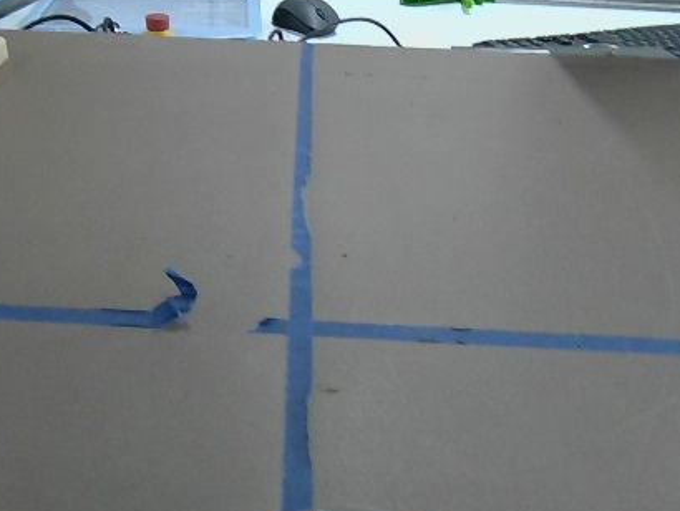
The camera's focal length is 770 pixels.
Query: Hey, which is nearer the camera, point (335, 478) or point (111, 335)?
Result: Point (335, 478)
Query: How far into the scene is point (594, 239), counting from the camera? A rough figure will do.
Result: 0.40 m
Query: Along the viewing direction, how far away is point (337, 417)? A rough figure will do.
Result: 0.28 m
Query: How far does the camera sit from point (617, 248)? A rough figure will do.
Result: 0.40 m
